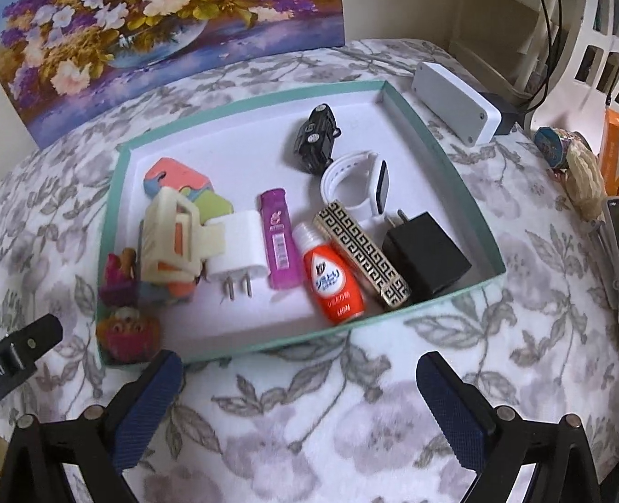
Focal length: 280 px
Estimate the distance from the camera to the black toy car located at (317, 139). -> approx. 21.1 centimeters
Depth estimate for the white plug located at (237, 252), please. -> approx. 17.9 centimeters
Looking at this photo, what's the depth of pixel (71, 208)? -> approx. 25.3 centimeters
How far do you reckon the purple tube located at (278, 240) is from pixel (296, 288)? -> approx. 3.6 centimeters
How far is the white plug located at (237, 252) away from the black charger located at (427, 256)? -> approx. 12.3 centimeters
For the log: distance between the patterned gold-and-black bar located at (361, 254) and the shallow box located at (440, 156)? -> approx. 12.5 centimeters
